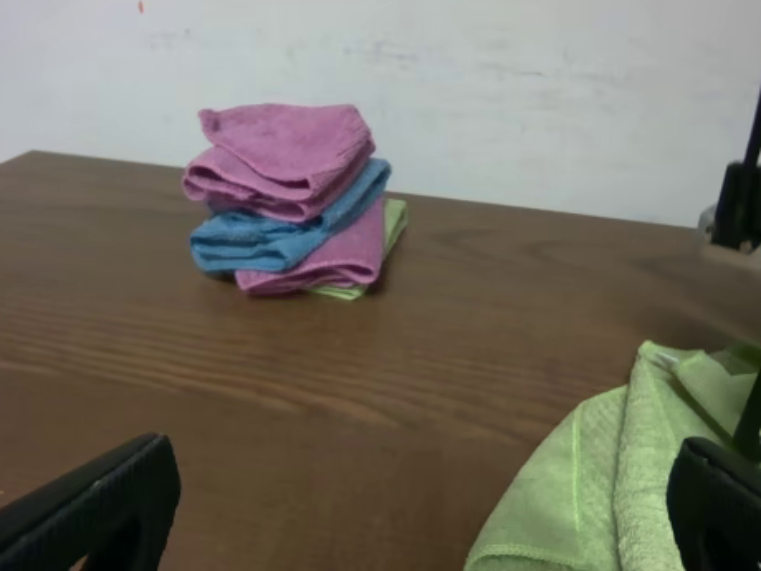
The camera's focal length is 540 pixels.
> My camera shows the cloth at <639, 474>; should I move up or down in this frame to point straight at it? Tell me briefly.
Down, in the image.
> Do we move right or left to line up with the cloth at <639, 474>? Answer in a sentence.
That's right.
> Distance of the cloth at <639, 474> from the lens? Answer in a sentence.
I'd estimate 285 mm.
